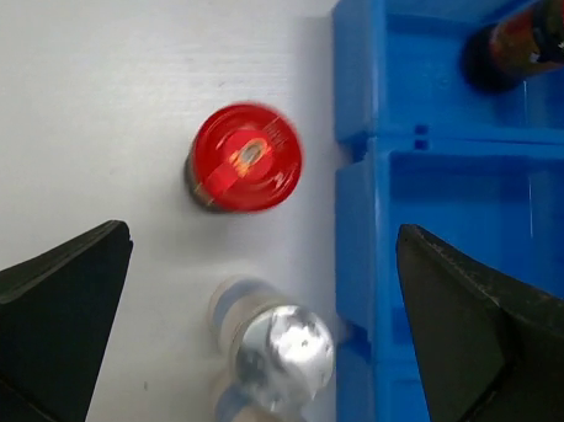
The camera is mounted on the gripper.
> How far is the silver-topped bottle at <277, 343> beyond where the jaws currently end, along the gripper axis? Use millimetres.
16 mm or so.
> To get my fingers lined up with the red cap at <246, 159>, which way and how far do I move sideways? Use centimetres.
It's 1.3 cm to the left.
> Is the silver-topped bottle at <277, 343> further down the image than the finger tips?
Yes.
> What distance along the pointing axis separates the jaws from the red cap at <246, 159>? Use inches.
4.1 in more.
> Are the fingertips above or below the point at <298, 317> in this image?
In the image, the fingertips are above the point at <298, 317>.
